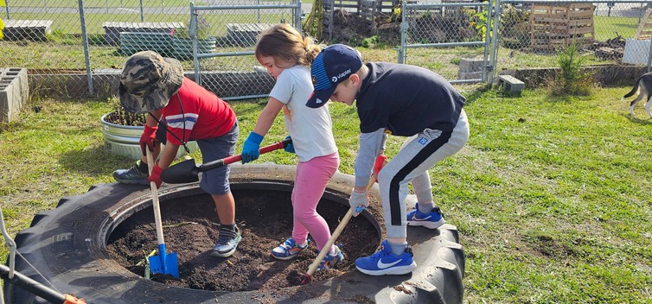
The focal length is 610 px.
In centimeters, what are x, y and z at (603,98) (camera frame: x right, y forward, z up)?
(399, 877, 77)

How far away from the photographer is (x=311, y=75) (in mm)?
2832

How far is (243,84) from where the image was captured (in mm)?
8359

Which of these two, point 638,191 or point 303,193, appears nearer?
point 303,193

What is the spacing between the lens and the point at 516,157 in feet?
19.6

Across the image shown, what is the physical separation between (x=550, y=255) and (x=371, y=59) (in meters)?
7.88

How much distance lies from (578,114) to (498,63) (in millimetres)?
3966

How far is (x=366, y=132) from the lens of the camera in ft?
9.36

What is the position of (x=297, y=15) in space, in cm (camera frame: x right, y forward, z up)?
(-38, 815, 182)

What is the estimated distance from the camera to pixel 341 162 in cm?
572

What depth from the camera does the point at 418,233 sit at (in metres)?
3.42

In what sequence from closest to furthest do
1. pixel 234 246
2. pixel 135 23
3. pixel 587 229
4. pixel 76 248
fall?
pixel 76 248
pixel 234 246
pixel 587 229
pixel 135 23

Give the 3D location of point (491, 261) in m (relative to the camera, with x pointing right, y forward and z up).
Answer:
(1.07, 3.92, -0.70)

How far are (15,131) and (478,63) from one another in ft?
23.0

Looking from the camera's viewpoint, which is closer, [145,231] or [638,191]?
[145,231]

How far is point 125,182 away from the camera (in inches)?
160

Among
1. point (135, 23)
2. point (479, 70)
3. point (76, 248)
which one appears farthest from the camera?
point (135, 23)

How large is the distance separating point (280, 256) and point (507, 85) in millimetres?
6275

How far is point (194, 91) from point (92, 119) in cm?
422

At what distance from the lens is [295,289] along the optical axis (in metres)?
2.75

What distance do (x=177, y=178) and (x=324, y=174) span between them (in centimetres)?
78

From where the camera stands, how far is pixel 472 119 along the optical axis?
739 cm

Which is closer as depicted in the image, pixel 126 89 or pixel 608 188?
pixel 126 89
